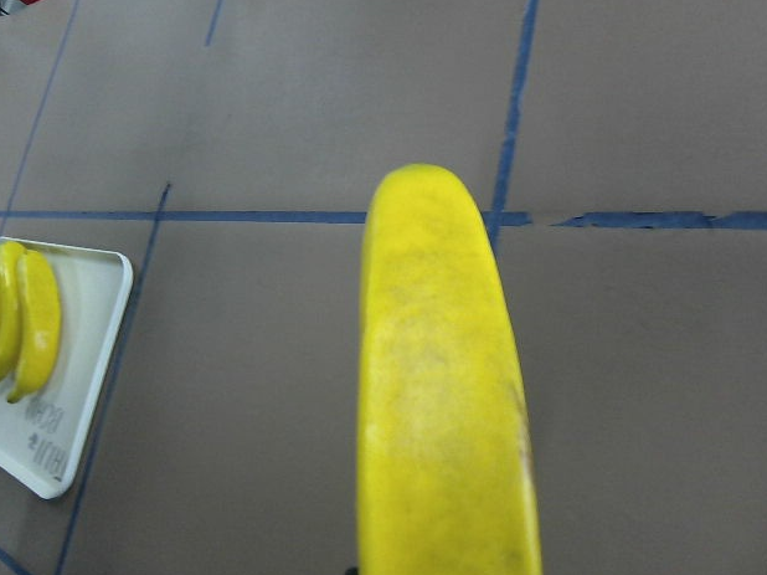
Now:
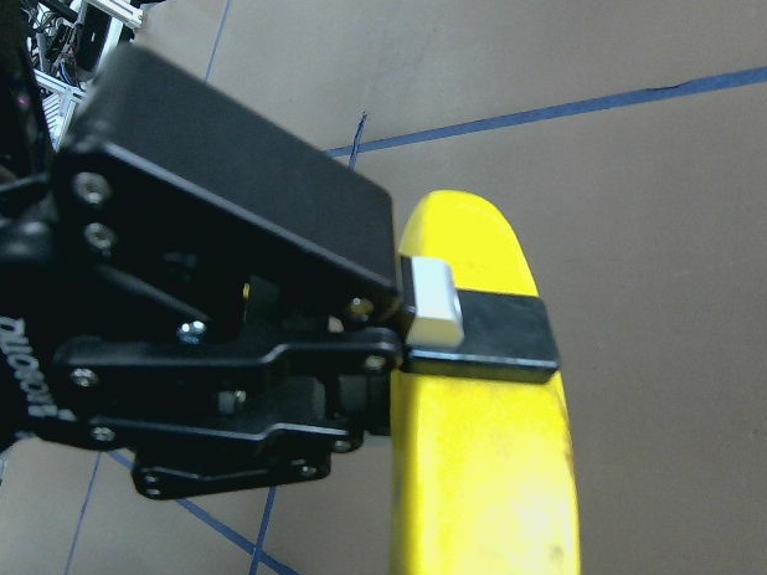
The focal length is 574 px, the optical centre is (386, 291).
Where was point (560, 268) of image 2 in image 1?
[296, 358]
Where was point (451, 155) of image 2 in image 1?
[231, 240]
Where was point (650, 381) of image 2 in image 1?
[343, 462]
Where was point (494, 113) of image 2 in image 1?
[266, 208]
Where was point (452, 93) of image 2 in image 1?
[237, 181]
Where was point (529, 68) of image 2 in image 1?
[293, 173]
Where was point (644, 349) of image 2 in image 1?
[342, 435]
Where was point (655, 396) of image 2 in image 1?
[345, 475]
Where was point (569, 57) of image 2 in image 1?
[321, 170]
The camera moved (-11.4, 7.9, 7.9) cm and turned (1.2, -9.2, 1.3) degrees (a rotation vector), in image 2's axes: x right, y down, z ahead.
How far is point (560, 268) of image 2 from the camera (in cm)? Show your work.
In image 1: (296, 358)
Lens distortion: small
With the camera's turn undone = (296, 358) rotated by (-1.2, 9.2, -1.3) degrees = (390, 370)
Disparity in x = 390 − 560 = -170 px
Pixels from centre = 390 − 386 = 4 px
Depth = (focal length × move right − pixels from centre × move ahead) ÷ disparity = (574 × (-11.4) − 4 × 7.9) ÷ (-170) = (-6543.6 − 31.6) ÷ (-170) = -6575.2 ÷ (-170) = 38.7 cm
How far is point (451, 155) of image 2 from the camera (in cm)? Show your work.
In image 1: (231, 240)
Lens distortion: small
With the camera's turn undone = (231, 240) rotated by (-1.2, 9.2, -1.3) degrees = (326, 256)
Disparity in x = 326 − 451 = -125 px
Pixels from centre = 326 − 386 = -60 px
Depth = (focal length × move right − pixels from centre × move ahead) ÷ disparity = (574 × (-11.4) − (-60) × 7.9) ÷ (-125) = (-6543.6 − (-474)) ÷ (-125) = -6069.6 ÷ (-125) = 48.6 cm
